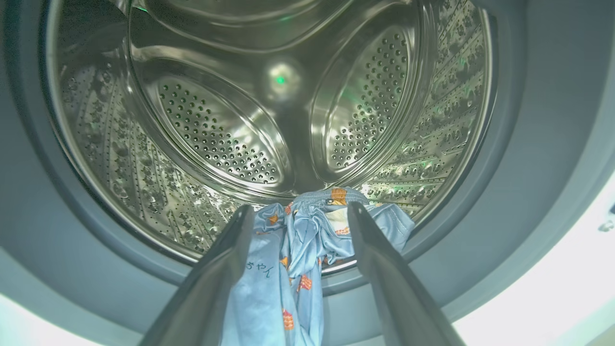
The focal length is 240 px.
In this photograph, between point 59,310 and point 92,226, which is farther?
point 92,226

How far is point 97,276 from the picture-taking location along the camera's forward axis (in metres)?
0.17

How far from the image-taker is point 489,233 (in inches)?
5.36

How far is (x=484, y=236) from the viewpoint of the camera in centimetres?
13.9

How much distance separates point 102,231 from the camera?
0.662 ft

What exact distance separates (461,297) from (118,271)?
258mm

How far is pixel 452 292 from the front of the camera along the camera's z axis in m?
0.15

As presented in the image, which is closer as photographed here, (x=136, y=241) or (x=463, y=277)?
(x=463, y=277)

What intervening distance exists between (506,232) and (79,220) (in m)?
0.30

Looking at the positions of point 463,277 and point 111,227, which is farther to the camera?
point 111,227

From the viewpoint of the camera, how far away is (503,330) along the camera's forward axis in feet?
0.53

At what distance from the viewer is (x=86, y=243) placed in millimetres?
180

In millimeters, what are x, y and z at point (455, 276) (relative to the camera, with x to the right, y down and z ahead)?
(98, 72, 151)

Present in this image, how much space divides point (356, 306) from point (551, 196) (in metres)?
0.16

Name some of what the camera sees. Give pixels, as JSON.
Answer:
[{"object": "blue fabric", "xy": [288, 259]}]

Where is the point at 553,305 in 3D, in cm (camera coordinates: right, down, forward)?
(16.9, 9.5, 14.9)

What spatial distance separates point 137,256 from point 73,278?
60 mm

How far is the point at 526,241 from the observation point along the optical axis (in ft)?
0.37
